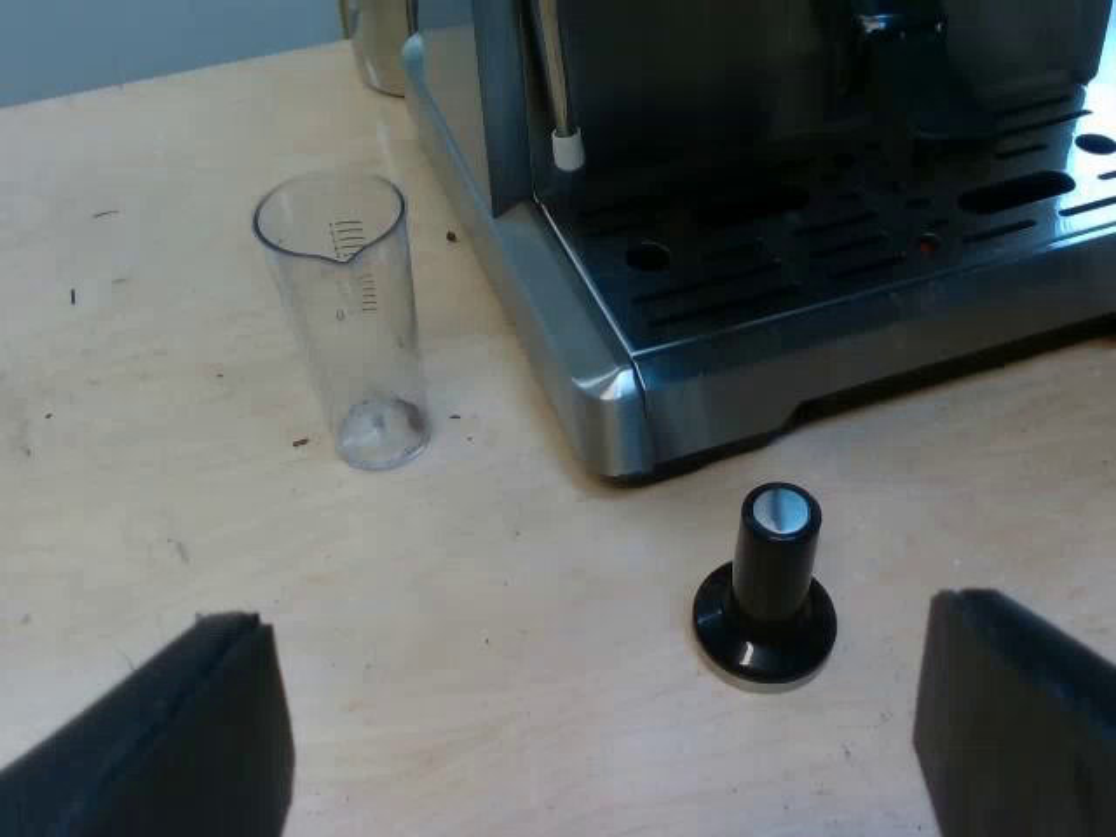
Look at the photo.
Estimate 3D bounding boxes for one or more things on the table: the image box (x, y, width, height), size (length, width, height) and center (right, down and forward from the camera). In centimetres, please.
- black coffee tamper: [692, 483, 145, 204]; [4.7, 3.7, 6.8]; [6.9, 5.6, 34.4] cm

